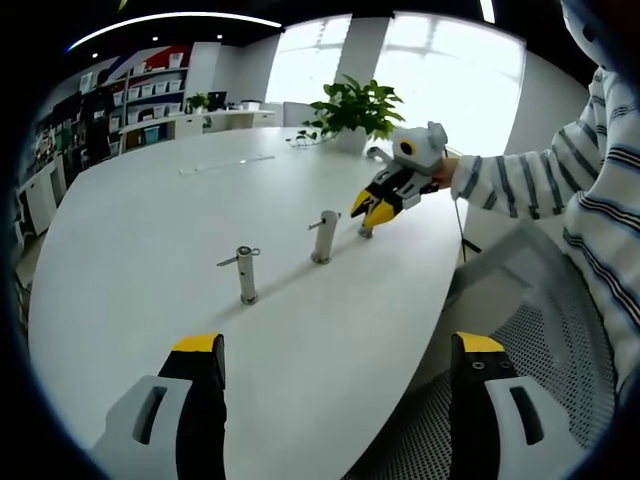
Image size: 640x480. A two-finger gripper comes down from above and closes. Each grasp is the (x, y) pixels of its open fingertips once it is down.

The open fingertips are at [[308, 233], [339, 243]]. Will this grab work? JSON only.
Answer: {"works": true}

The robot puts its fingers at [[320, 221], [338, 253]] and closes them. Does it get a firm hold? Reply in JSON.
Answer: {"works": true}

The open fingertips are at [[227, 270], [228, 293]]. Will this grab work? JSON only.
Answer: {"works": true}

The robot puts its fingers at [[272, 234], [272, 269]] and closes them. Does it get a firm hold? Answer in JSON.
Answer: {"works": false, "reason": "finger_hits_object"}

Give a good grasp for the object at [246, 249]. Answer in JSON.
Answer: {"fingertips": [[214, 284], [267, 271]]}

